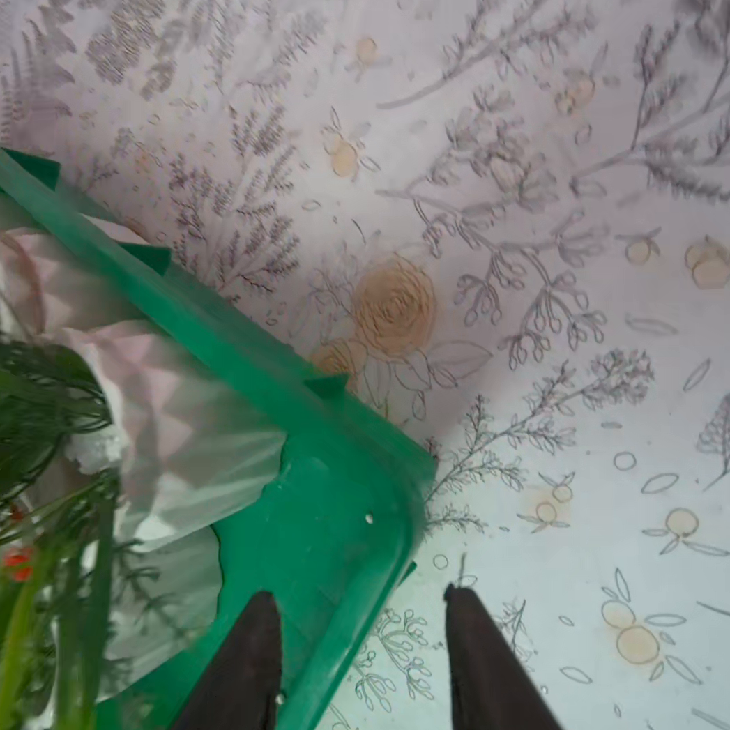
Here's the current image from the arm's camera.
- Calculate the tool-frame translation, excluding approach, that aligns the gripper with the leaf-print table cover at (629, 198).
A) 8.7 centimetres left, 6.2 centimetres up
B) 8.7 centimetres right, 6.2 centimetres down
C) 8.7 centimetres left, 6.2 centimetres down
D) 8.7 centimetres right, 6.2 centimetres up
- D)
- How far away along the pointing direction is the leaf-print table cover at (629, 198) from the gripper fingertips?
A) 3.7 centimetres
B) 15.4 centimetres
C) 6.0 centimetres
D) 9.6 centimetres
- D)
